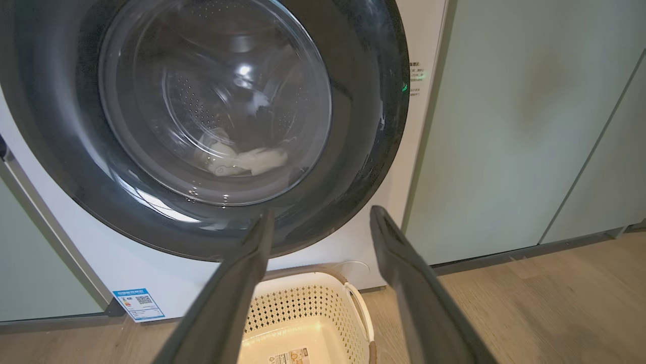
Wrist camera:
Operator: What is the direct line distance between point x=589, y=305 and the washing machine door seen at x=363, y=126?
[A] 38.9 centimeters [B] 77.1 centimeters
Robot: B
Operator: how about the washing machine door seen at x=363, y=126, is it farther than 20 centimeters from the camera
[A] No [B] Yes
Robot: B
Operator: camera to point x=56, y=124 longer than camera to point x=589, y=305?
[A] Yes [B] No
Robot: B
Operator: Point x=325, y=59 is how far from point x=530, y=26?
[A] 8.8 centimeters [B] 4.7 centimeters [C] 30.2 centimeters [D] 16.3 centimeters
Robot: C
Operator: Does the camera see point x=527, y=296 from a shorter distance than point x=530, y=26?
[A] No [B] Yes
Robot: A
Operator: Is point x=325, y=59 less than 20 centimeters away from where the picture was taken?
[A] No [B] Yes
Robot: A
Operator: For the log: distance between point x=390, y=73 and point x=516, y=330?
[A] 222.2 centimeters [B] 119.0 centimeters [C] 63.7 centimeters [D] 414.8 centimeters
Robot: C
